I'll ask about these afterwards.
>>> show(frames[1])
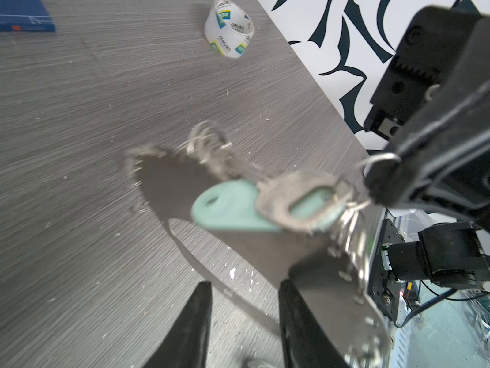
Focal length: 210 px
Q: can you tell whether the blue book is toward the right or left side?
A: left
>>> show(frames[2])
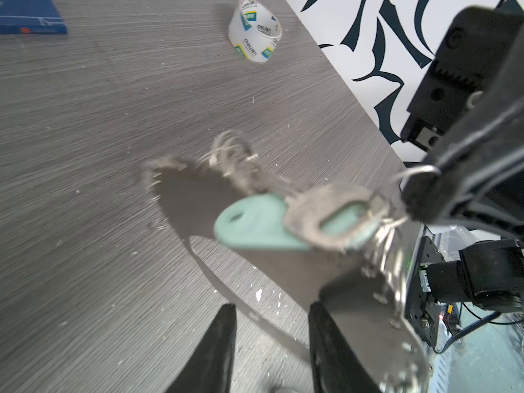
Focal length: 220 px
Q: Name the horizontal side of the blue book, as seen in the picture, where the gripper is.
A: right
